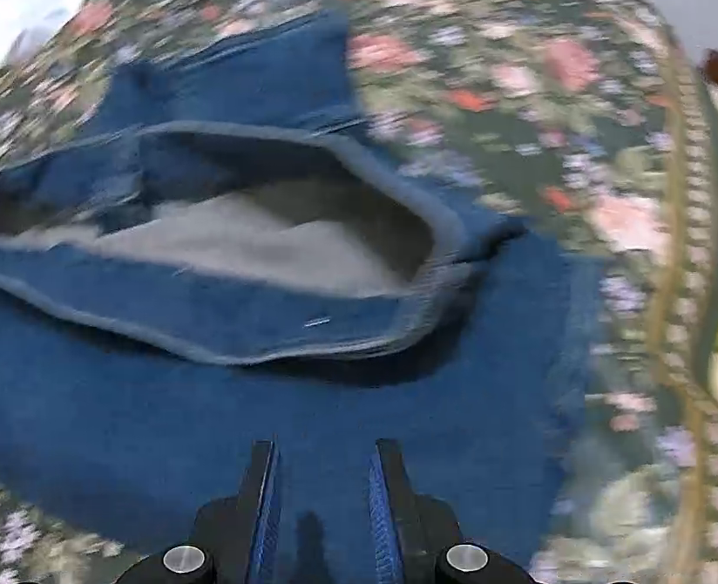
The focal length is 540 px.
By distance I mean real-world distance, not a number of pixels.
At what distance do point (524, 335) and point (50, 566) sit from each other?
0.24 m

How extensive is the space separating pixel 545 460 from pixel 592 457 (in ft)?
0.11

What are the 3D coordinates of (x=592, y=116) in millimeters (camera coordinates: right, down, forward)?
(183, -137, 375)

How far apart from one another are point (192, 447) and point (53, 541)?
3.61 inches

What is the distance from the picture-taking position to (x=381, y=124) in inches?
11.86

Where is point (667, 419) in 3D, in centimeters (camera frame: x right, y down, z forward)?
(14.2, 5.6, 21.1)

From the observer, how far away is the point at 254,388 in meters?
0.21

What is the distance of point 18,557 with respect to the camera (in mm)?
200

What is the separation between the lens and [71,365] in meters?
0.23

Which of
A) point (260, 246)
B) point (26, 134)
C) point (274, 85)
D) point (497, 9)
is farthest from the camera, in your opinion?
point (497, 9)

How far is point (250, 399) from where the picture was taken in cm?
20.9

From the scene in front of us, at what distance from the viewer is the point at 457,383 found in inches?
8.23

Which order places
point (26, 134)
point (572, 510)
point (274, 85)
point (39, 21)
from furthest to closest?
point (39, 21) → point (26, 134) → point (274, 85) → point (572, 510)

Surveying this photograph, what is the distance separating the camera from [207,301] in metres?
0.23

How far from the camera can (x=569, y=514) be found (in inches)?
8.01

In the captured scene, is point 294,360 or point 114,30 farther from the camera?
point 114,30

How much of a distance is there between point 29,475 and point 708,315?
403 mm

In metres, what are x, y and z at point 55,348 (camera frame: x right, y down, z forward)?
(-0.149, 0.027, 0.234)

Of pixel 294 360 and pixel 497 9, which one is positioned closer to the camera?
pixel 294 360

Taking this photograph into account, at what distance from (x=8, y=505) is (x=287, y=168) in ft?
0.74

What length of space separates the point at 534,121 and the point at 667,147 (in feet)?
0.39

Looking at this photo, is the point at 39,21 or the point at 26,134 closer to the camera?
the point at 26,134

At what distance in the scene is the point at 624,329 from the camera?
26.5cm
